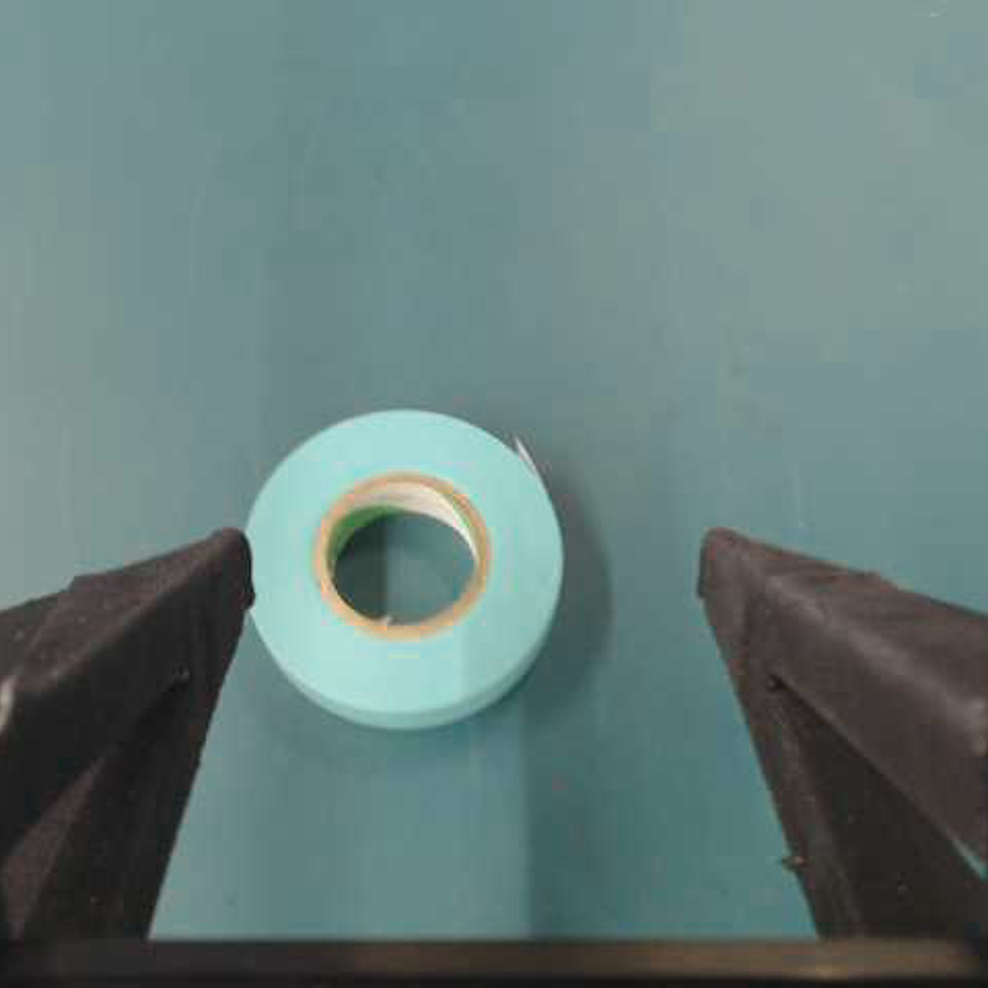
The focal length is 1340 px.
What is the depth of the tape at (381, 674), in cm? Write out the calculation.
Actual span ≈ 5.5 cm
Edges: (398, 413), (414, 727)
Span in the image = √((414 − 398)² + (727 − 413)²) = 314 px
Depth = focal length × actual span / span in the image = 1340 × 5.5 / 314 = 23.5 cm
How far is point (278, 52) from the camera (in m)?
0.281
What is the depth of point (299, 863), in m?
0.215
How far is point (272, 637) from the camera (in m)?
0.218
